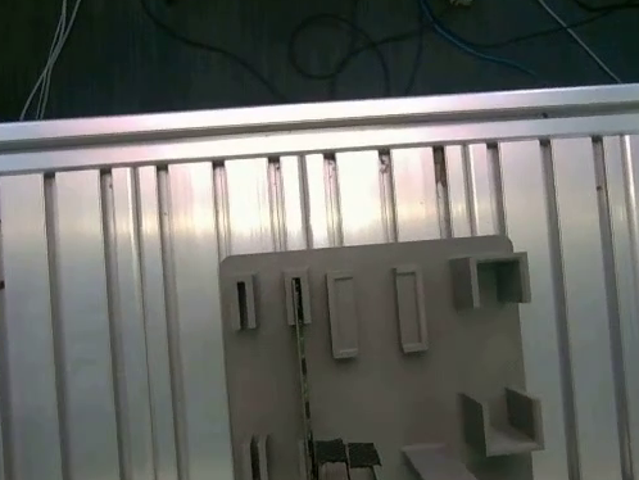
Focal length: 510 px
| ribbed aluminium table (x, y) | (68, 372) |
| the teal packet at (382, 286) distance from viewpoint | not visible |
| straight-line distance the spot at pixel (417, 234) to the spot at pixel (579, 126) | 146 mm |
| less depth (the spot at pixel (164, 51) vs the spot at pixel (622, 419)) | the spot at pixel (622, 419) |
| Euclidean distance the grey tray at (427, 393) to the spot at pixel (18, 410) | 285 mm |
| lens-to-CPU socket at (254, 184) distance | no CPU socket in view |
